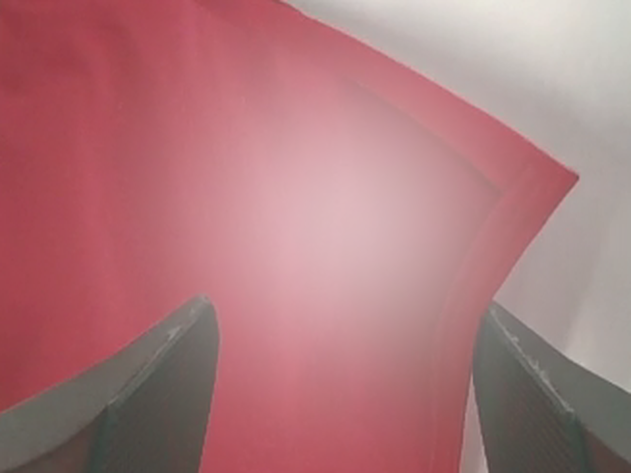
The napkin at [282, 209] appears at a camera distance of 8.0 inches.
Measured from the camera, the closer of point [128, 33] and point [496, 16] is point [496, 16].
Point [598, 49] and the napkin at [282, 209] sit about 3.5 inches from each other.
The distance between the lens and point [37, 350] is 11.9 inches.
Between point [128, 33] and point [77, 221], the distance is 2.8 inches.
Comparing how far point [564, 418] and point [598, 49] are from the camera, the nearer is point [564, 418].
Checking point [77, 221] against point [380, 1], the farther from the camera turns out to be point [77, 221].
